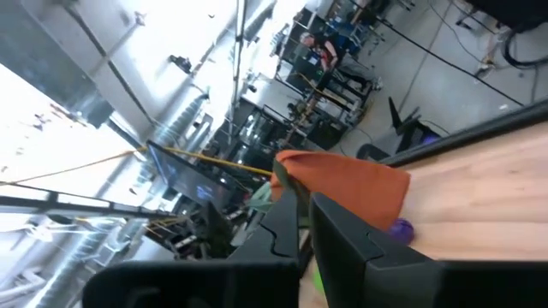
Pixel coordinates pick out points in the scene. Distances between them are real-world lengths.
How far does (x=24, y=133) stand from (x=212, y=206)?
2697 mm

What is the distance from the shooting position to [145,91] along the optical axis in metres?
3.68

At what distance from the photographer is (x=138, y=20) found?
9.569 feet

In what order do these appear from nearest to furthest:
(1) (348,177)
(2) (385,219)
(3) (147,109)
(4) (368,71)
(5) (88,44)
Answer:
(2) (385,219) < (1) (348,177) < (5) (88,44) < (3) (147,109) < (4) (368,71)

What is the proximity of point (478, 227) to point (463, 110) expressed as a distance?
2073mm

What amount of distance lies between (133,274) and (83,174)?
158.91 inches

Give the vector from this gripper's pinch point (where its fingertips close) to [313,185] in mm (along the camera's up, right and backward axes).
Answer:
(-32, 63, -388)

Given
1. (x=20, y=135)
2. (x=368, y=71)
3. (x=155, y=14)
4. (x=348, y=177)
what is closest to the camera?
(x=348, y=177)

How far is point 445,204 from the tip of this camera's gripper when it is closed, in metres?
0.38

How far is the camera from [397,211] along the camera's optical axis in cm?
44.7

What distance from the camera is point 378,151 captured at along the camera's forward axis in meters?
0.76

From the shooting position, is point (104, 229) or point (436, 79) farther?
point (104, 229)

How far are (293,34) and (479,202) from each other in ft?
14.54

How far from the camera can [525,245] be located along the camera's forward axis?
0.27 metres

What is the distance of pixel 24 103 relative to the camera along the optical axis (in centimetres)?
223.7

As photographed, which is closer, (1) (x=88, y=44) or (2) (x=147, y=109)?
(1) (x=88, y=44)

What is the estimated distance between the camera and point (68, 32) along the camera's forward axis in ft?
7.86

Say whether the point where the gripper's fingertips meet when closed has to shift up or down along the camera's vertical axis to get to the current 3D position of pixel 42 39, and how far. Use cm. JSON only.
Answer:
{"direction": "up", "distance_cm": 82.4}

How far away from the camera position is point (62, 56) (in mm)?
2103

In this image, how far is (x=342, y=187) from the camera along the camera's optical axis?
0.49 metres

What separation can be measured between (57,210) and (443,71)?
4109 mm

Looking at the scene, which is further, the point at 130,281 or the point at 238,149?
the point at 238,149

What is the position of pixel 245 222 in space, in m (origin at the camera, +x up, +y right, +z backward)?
(-0.156, -0.065, -0.671)

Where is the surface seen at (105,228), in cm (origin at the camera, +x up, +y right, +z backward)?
(-103.5, -242.4, -403.3)

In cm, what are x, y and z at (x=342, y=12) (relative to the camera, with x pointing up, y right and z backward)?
(214.4, 103.4, -411.3)

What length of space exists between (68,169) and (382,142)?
3.36 m

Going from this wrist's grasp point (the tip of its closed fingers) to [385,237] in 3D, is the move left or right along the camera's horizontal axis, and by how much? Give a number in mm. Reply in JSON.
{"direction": "right", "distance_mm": 18}
